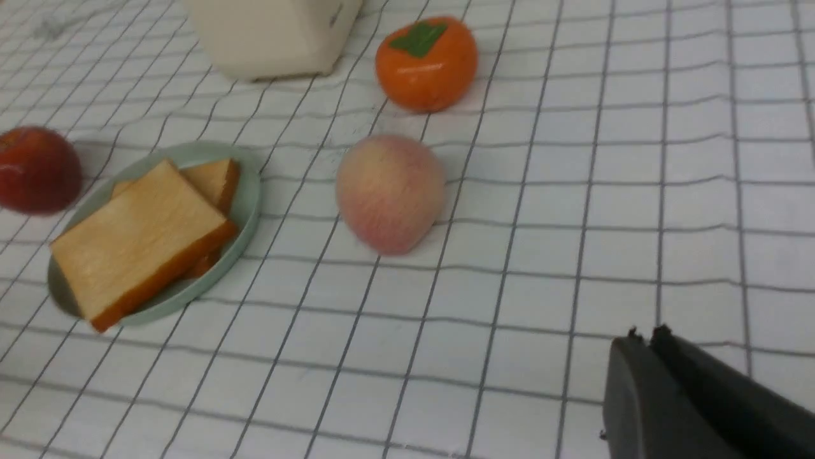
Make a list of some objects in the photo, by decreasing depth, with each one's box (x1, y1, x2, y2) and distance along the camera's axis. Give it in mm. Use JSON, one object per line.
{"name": "white container", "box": [182, 0, 363, 80], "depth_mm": 545}
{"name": "red apple", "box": [0, 126, 82, 215], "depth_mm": 524}
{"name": "toast slice", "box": [111, 159, 240, 279], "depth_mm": 493}
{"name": "light green plate", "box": [48, 142, 261, 326], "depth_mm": 481}
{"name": "orange persimmon", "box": [375, 16, 478, 113], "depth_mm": 462}
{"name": "toast slice", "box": [50, 159, 238, 333], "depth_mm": 449}
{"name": "pink peach", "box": [336, 135, 445, 256], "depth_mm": 375}

